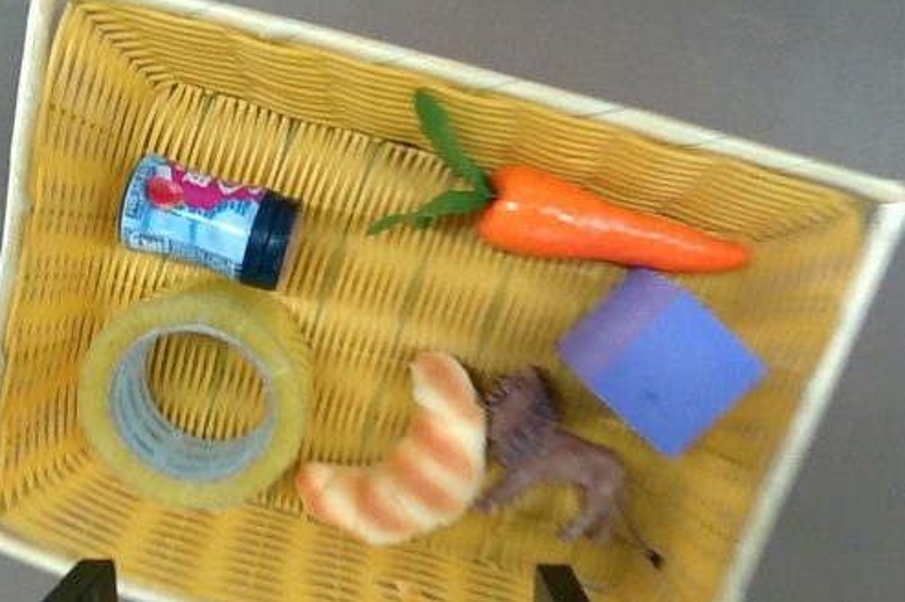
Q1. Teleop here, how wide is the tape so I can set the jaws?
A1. 111 millimeters

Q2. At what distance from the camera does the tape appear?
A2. 361 millimeters

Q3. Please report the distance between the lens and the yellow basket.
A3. 349 millimeters

